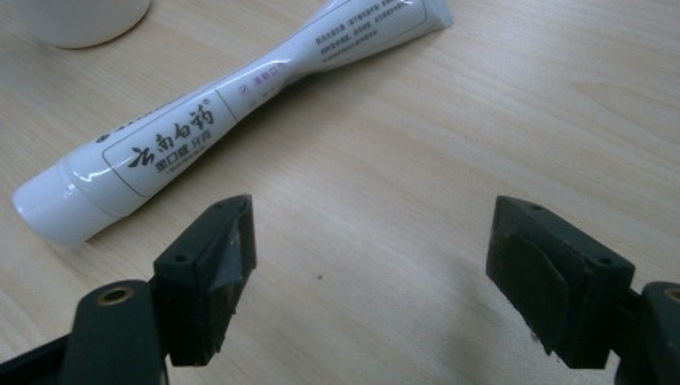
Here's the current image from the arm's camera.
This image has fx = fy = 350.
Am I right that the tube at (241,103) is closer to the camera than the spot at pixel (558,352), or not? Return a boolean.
false

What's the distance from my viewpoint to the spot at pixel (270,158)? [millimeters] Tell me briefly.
The spot at pixel (270,158) lies at roughly 150 mm from the camera.

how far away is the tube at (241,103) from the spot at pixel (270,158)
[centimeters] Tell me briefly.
The distance of the spot at pixel (270,158) from the tube at (241,103) is about 2.8 cm.

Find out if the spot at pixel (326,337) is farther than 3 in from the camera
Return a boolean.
true

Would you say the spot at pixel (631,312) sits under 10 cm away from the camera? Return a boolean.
true

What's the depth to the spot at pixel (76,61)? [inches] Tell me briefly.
The distance from the camera to the spot at pixel (76,61) is 7.6 in.

